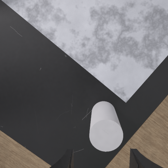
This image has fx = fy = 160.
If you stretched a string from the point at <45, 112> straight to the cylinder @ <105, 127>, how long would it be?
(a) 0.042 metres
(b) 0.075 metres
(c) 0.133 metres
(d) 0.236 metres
c
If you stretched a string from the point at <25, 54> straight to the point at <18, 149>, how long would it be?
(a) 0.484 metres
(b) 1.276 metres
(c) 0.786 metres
b
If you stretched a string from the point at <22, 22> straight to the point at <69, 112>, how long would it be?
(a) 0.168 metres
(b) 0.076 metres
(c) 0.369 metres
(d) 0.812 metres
a
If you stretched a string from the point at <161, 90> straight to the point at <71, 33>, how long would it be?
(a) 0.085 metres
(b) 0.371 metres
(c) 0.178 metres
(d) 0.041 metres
c
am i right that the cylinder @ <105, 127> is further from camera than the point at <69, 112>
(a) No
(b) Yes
a
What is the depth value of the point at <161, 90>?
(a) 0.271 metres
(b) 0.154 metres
a
